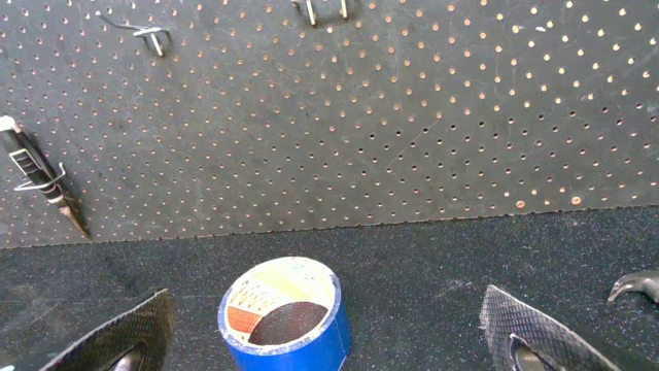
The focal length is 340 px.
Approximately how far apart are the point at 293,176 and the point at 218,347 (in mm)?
177

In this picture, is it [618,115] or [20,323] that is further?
[20,323]

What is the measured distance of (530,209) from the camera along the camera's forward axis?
0.343 metres

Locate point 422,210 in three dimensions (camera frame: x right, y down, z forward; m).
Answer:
(0.102, 0.024, 0.362)

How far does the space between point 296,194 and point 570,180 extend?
0.905 feet

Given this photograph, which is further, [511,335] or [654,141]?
[654,141]

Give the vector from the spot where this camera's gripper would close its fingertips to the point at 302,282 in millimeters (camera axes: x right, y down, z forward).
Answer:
(-22, 49, 186)

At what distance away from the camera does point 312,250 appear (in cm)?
35.9

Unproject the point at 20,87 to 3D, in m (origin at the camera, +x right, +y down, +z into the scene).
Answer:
(-0.336, -0.111, 0.367)

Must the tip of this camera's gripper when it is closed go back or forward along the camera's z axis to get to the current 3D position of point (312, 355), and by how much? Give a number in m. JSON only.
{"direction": "forward", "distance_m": 0.113}

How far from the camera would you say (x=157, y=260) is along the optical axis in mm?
397

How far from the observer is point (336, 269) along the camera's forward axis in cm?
33.0

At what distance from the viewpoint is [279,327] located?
281 millimetres

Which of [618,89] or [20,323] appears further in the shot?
[20,323]

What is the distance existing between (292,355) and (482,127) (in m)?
0.253

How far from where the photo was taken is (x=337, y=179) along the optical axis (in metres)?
0.360

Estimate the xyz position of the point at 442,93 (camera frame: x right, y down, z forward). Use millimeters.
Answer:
(104, -86, 304)

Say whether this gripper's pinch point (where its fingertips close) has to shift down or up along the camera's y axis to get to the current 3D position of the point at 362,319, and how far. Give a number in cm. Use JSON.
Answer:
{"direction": "down", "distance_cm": 7.6}

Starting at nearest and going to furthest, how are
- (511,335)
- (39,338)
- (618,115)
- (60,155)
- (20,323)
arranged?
(511,335) < (618,115) < (39,338) < (20,323) < (60,155)

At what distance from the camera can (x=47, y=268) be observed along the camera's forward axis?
0.424 m

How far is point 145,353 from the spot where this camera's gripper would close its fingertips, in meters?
0.050

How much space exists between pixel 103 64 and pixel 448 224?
0.393 meters

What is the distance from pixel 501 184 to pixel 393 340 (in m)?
0.190

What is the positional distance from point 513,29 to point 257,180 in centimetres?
27.8

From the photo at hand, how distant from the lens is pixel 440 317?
0.262 metres

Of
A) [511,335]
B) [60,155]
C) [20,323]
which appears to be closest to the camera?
[511,335]

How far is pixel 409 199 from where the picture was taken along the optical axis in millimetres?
358
